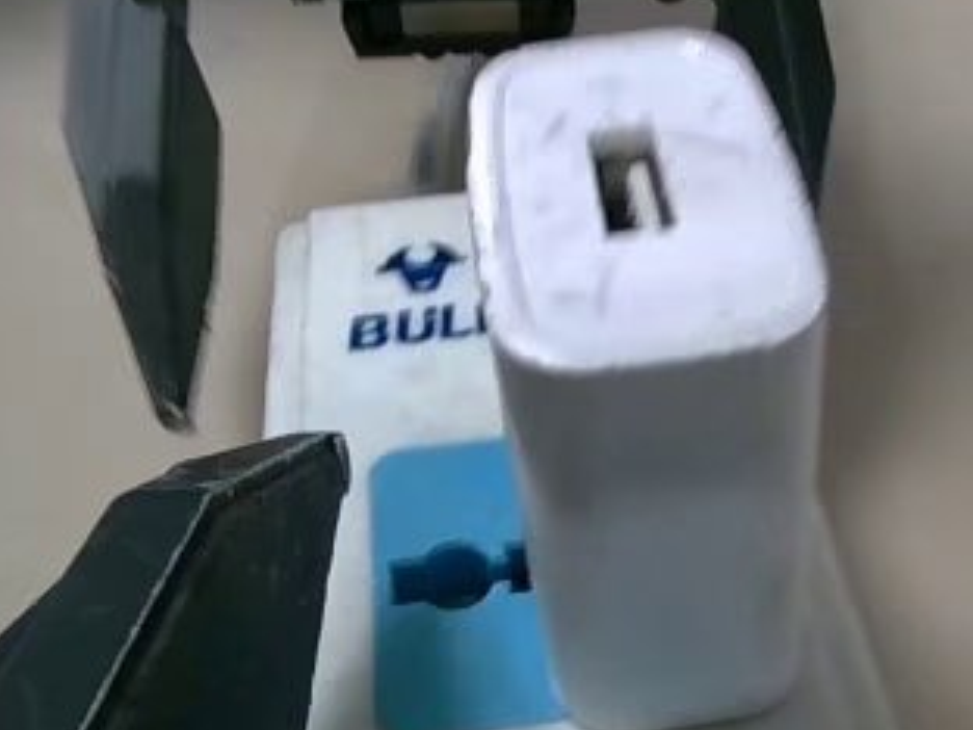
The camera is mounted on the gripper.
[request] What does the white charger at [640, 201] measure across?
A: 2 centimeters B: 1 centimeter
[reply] A
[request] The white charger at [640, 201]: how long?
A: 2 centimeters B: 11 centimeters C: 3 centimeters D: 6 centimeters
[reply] D
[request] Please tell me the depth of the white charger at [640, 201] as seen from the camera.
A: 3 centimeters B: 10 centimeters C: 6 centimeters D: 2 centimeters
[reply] B
